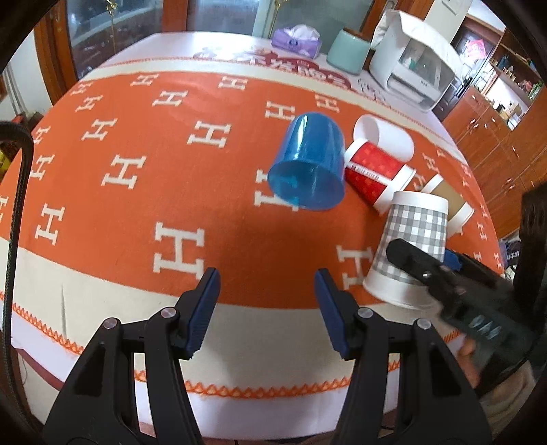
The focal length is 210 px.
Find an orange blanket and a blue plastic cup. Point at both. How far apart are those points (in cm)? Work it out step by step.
Orange blanket: at (191, 192), depth ≈ 20.4 cm
Blue plastic cup: at (307, 164), depth ≈ 17.9 cm
Difference in the image plane ≈ 11.5 cm
Depth difference = 20.4 - 17.9 = 2.5 cm
Distance = √(difference in the image plane² + depth difference²) = √(11.5² + 2.5²) = 11.8 cm
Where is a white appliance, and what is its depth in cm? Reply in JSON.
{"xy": [413, 68], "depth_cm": 41.9}
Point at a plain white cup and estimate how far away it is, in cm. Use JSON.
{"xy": [383, 137], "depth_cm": 25.1}
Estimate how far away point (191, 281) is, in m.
0.164
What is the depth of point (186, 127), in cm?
24.6
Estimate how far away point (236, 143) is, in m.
0.249
